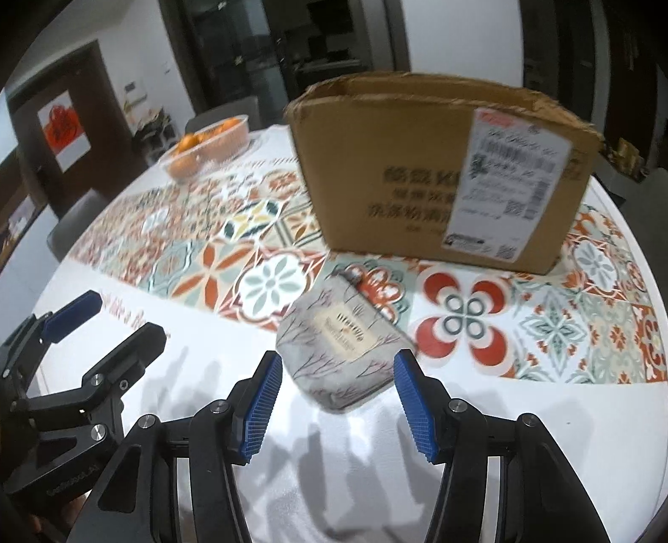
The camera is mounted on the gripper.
Q1. Depth reading at point (344,181)?
A1. 19.5 centimetres

Q2. From this vantage point, how far off is the soft grey pouch at (340,354)?
A2. 17.1 centimetres

Q3. Depth ordering question: the open cardboard box at (442,172) in front of point (500,243) relative to the camera?
A3. yes

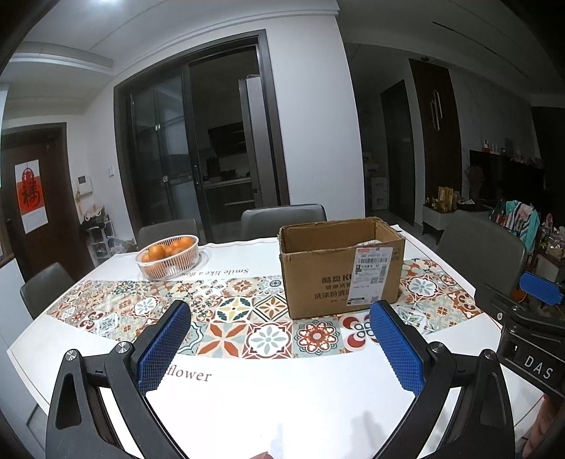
Q4. Depth reading at the white table at (283,399)?
A4. 25.5 centimetres

Q5. From this vantage point, how far off is point (374,203)?
A5. 353.1 centimetres

Q6. Depth ordering question: point (462,204) in front of point (374,161) relative to the camera?
A6. yes

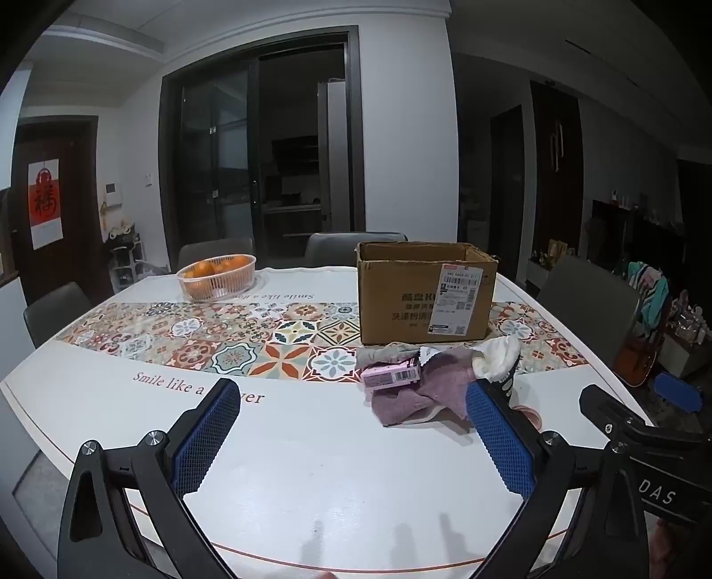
Q7. Depth reading at point (493,193)?
A7. 317.1 centimetres

Q8. From this vantage point, how far off is the white table at (312,468)?
A8. 25.3 centimetres

Q9. Depth ordering question: point (310,381) in front of point (467,464) relative to the camera?
A9. no

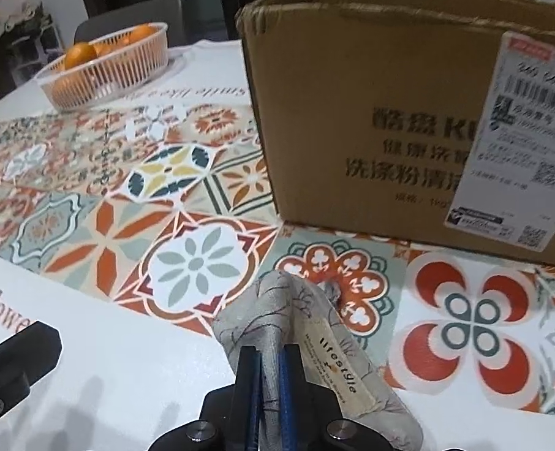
Q10. Depth reading at the grey fabric pouch at (293,319)?
A10. 12.7 centimetres

Q11. From this vantage point, how far off is the open cardboard box at (446,123)?
A11. 17.5 centimetres

Q12. Depth ordering question: point (132,339) in front of point (67,15) relative to the camera?
A12. yes

